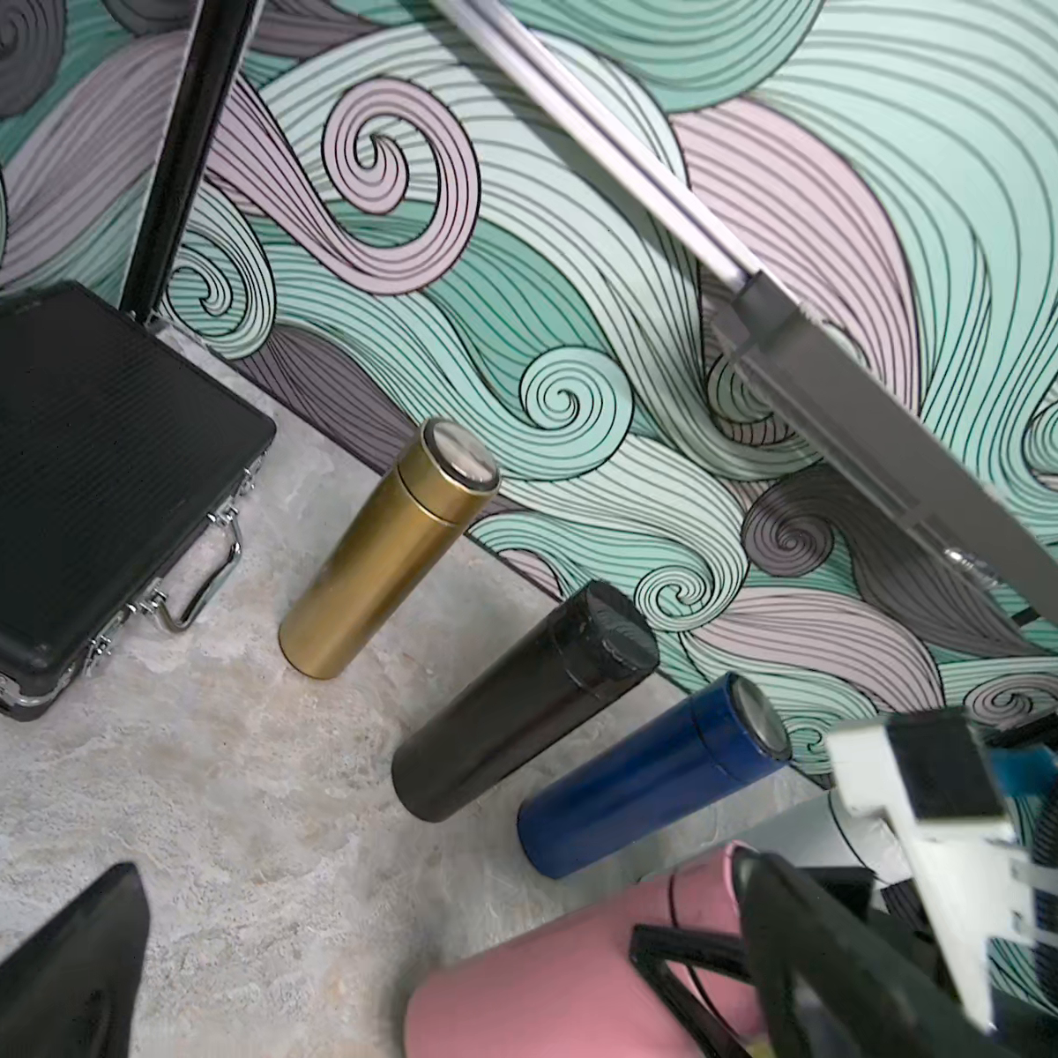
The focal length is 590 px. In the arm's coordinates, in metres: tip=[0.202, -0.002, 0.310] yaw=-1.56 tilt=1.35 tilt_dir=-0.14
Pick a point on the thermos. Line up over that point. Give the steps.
Thermos: at (573, 1000)
Where the gripper would land: below the picture
Offset right in the picture ~ 0.173 m
Offset up in the picture ~ 0.033 m
Picture right, in the arm's axes = (cos(yaw), sin(yaw)) = (cos(-1.56), sin(-1.56)) = (0.011, -1.000)
Picture up, in the arm's axes = (-sin(yaw), cos(yaw)) = (1.000, 0.011)
Move = offset right * picture right + offset up * picture up = 0.173 * (0.011, -1.000) + 0.033 * (1.000, 0.011) = (0.035, -0.173) m
New position = tip + move = (0.202, -0.002) + (0.035, -0.173) = (0.237, -0.175) m
Distance to move = sqrt(0.035**2 + (-0.173)**2) = 0.177 m
Lined up before moving (within 0.02 m)? 0.177 >= 0.02, so no
